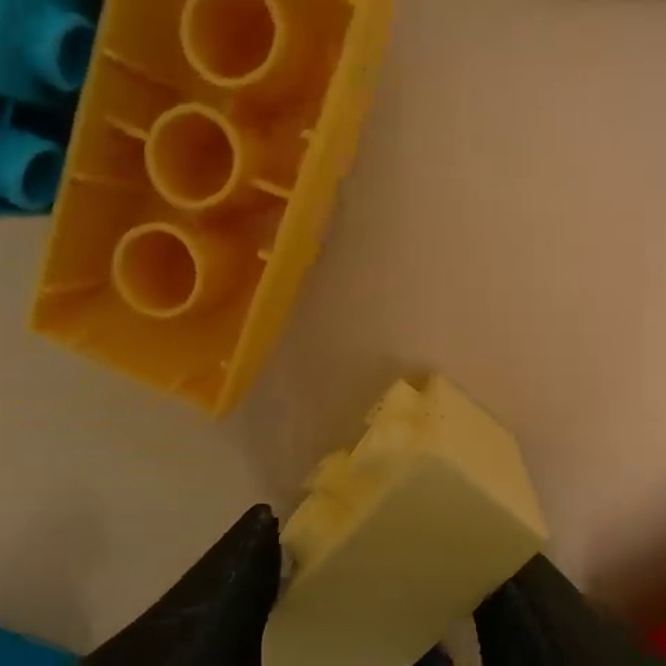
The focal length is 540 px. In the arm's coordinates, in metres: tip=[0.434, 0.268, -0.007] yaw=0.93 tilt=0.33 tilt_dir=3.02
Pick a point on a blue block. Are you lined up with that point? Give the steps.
Blue block: at (17, 139)
Going straight down, the gripper lands at: (371, 534)
Error right in the picture ≈ -0.044 m
Error up in the picture ≈ 0.064 m
Picture right, in the arm's axes = (cos(yaw), sin(yaw)) = (cos(0.93), sin(0.93)) = (0.598, 0.802)
Picture up, in the arm's axes = (-sin(yaw), cos(yaw)) = (-0.802, 0.598)
Move = error right × picture right + error up × picture up = -0.044 × (0.598, 0.802) + 0.064 × (-0.802, 0.598) = (-0.078, 0.003) m
New position = tip + move = (0.434, 0.268) + (-0.078, 0.003) = (0.356, 0.271) m
Length of the move = √((-0.078)² + 0.003²) = 0.078 m
Lined up (within 0.02 m)? 0.078 ≥ 0.02, so no
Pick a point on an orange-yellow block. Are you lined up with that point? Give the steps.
Orange-yellow block: at (122, 285)
Going straight down, the gripper lands at: (371, 534)
Error right in the picture ≈ -0.033 m
Error up in the picture ≈ 0.045 m
Picture right, in the arm's axes = (cos(yaw), sin(yaw)) = (cos(0.93), sin(0.93)) = (0.598, 0.802)
Picture up, in the arm's axes = (-sin(yaw), cos(yaw)) = (-0.802, 0.598)
Move = error right × picture right + error up × picture up = -0.033 × (0.598, 0.802) + 0.045 × (-0.802, 0.598) = (-0.056, 0.000) m
New position = tip + move = (0.434, 0.268) + (-0.056, 0.000) = (0.378, 0.268) m
Length of the move = √((-0.056)² + 0.000²) = 0.056 m
Lined up (within 0.02 m)? 0.056 ≥ 0.02, so no
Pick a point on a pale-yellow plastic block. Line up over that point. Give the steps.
Pale-yellow plastic block: at (419, 521)
Going straight down, the gripper lands at: (371, 534)
Error right in the picture ≈ 0.010 m
Error up in the picture ≈ 0.017 m
Picture right, in the arm's axes = (cos(yaw), sin(yaw)) = (cos(0.93), sin(0.93)) = (0.598, 0.802)
Picture up, in the arm's axes = (-sin(yaw), cos(yaw)) = (-0.802, 0.598)
Move = error right × picture right + error up × picture up = 0.010 × (0.598, 0.802) + 0.017 × (-0.802, 0.598) = (-0.008, 0.018) m
New position = tip + move = (0.434, 0.268) + (-0.008, 0.018) = (0.426, 0.286) m
Length of the move = √((-0.008)² + 0.018²) = 0.01970 m
Lined up before moving (within 0.02 m)? 0.01970 < 0.02, so yes
